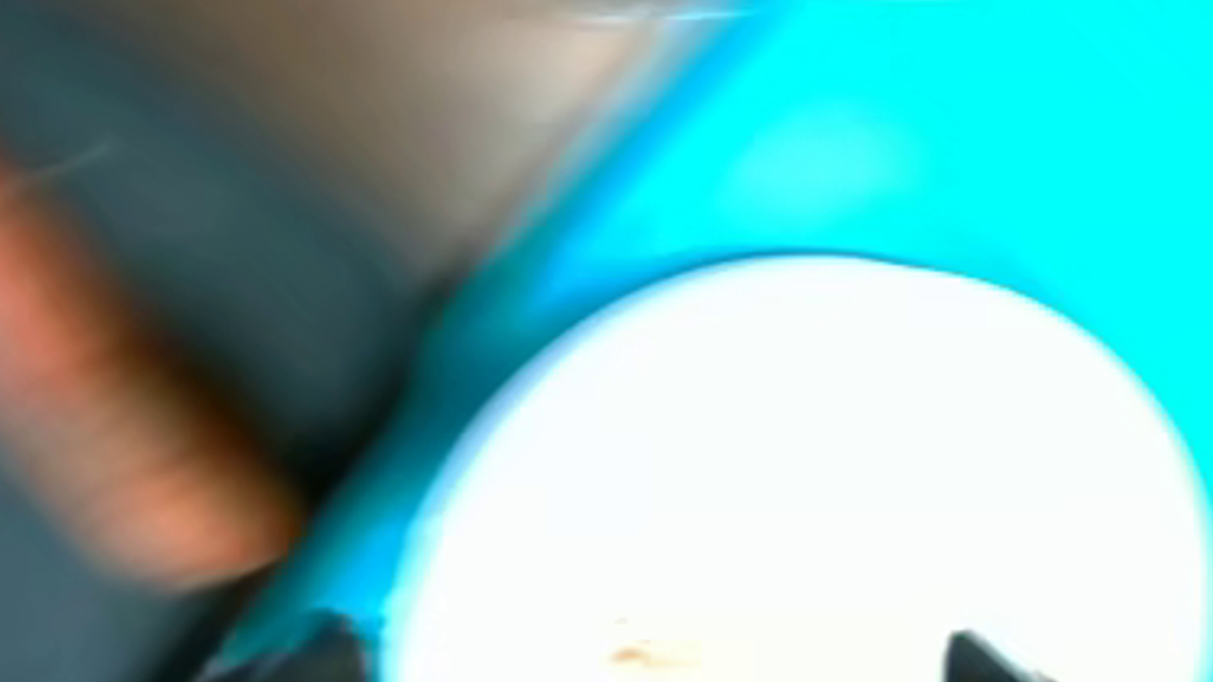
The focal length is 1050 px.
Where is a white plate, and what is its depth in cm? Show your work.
Pixel: (832, 457)
Edges: (390, 630), (1191, 466)
Size in the image = √((1191 - 390)² + (630 - 466)²) = 818 px
Physical size ≈ 20.9 cm
Depth = focal length × physical size / size in the image = 1050 × 20.9 / 818 = 26.8 cm
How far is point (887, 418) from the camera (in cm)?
25.1
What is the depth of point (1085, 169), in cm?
26.1
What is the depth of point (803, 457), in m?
0.248
